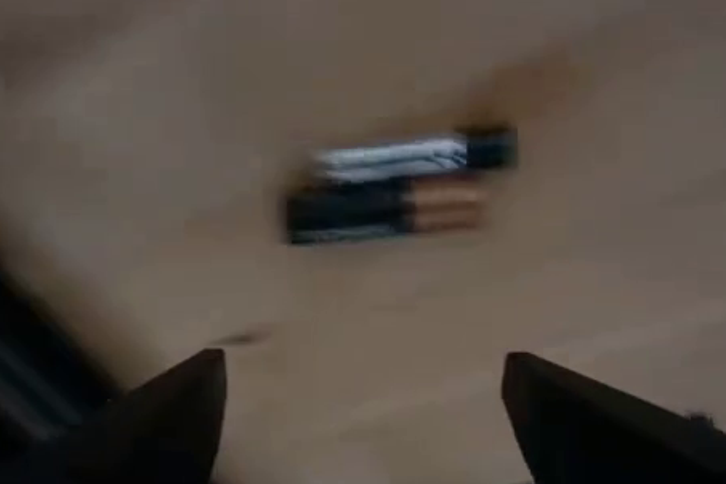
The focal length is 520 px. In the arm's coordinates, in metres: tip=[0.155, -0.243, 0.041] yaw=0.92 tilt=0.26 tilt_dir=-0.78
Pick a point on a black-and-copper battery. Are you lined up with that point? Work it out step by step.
Black-and-copper battery: at (393, 207)
Spot straight below the gripper: (357, 255)
Error right in the image ≈ 0.008 m
Error up in the image ≈ 0.020 m
Image right, in the arm's axes = (cos(yaw), sin(yaw)) = (cos(0.92), sin(0.92)) = (0.606, 0.796)
Image up, in the arm's axes = (-sin(yaw), cos(yaw)) = (-0.796, 0.606)
Move = error right * image right + error up * image up = 0.008 * (0.606, 0.796) + 0.020 * (-0.796, 0.606) = (-0.011, 0.018) m
New position = tip + move = (0.155, -0.243) + (-0.011, 0.018) = (0.144, -0.225) m
Length of the move = sqrt((-0.011)^2 + 0.018^2) = 0.021 m
Lined up (within 0.02 m)? 0.021 >= 0.02, so no
